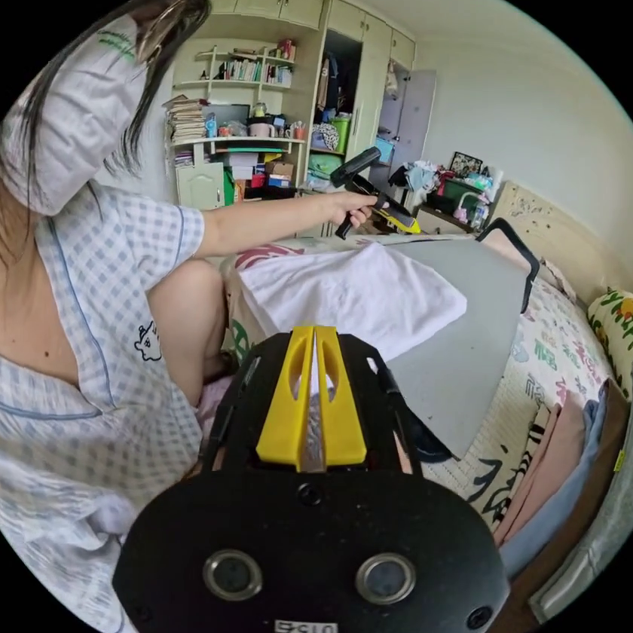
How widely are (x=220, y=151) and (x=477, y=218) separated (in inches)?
115.55

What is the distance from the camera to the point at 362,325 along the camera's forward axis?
1.193 feet

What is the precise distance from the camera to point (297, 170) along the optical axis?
7.722 feet

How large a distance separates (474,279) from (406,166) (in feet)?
7.400

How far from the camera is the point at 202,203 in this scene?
6.462ft

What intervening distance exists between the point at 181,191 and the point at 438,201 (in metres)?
2.933

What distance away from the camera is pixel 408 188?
2.260 m

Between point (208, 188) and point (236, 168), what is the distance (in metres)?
0.550

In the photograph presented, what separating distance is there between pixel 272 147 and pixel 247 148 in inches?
14.04

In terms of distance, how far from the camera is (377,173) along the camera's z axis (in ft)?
10.194

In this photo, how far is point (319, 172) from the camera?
8.298ft

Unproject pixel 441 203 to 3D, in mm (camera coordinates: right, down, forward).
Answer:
(1511, -1378, 2121)

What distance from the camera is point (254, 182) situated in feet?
8.061

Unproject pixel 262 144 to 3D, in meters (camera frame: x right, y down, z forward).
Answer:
(-0.623, -2.062, 2.005)

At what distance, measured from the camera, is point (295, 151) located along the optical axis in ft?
7.286

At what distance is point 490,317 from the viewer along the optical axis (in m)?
0.526

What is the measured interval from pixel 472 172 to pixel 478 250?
182.0 centimetres

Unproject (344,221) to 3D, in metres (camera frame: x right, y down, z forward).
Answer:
(0.075, -0.250, 0.528)
